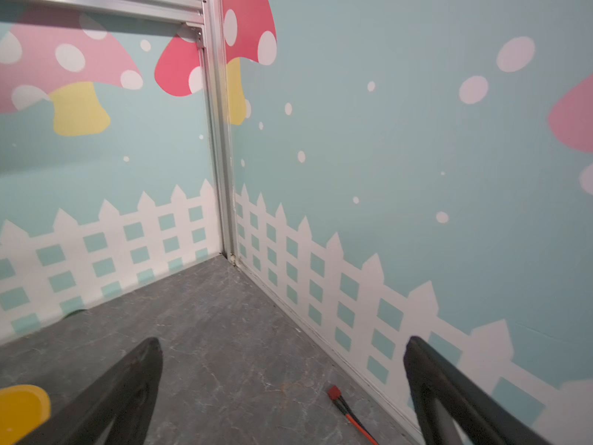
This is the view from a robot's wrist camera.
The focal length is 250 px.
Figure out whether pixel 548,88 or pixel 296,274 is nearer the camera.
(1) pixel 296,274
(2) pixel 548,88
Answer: 2
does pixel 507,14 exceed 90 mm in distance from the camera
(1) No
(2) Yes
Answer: 2
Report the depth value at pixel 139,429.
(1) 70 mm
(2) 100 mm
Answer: 1
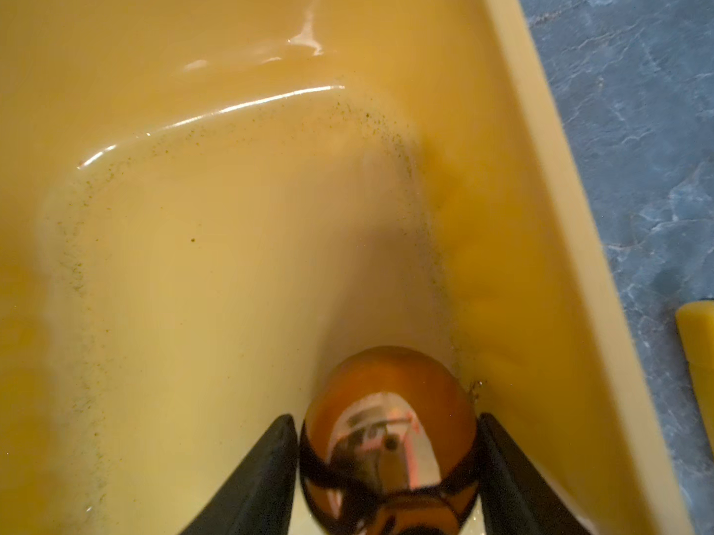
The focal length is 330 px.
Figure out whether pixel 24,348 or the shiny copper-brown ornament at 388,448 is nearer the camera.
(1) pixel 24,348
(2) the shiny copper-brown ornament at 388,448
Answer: 2
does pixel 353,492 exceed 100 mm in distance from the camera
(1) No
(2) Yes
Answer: 1
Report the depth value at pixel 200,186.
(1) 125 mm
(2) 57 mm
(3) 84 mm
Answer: 1
